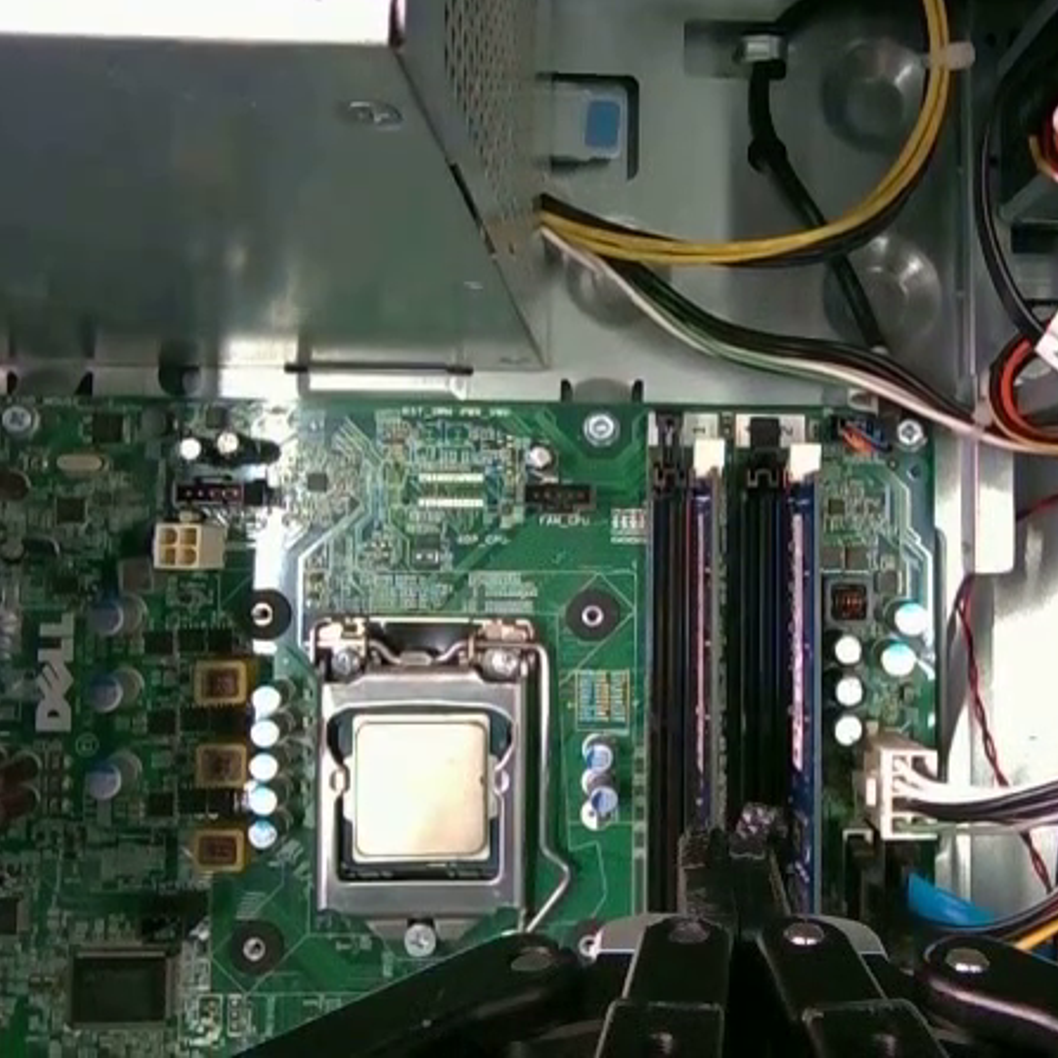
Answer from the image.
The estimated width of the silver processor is 1.2 inches.
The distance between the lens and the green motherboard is 8.6 inches.
